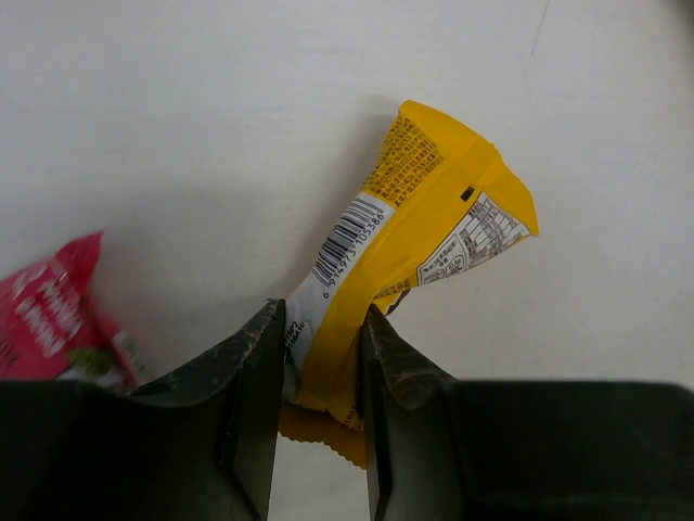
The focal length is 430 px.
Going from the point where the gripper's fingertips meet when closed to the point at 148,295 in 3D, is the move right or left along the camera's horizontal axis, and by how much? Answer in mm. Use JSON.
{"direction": "left", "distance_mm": 61}

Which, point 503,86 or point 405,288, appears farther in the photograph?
point 503,86

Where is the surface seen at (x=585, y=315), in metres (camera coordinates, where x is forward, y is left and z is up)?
(0.189, -0.110, -0.023)

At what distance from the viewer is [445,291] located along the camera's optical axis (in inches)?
6.83

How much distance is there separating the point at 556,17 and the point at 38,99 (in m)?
0.207

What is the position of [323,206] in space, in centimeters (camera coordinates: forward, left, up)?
(16.2, 0.6, 2.2)

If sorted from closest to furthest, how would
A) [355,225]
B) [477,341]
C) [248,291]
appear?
[355,225]
[248,291]
[477,341]

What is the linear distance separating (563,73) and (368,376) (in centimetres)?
16.3

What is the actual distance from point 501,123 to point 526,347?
96 mm

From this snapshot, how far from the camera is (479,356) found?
0.177 meters

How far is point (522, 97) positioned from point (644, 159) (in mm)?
69

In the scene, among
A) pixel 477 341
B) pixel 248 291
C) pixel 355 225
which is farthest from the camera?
pixel 477 341

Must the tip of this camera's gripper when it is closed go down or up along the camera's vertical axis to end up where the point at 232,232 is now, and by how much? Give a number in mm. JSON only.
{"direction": "up", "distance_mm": 28}

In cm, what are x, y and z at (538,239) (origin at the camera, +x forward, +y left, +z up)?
(18.3, -8.6, 1.1)

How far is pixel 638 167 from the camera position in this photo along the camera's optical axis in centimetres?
19.4

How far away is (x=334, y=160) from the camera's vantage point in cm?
16.3

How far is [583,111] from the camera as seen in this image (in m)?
0.187

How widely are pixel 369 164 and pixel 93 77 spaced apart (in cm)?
10.1

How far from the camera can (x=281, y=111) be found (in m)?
0.158

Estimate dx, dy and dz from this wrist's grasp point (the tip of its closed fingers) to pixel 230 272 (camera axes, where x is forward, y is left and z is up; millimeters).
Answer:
(5, 34, 14)

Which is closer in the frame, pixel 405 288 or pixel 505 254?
pixel 405 288

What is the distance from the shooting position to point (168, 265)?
15.0 centimetres

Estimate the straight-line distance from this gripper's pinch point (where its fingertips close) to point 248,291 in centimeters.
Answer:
2.9

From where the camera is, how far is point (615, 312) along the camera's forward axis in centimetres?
19.3

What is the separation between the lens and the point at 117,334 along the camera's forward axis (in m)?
0.135

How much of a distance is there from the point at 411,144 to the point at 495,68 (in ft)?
0.248
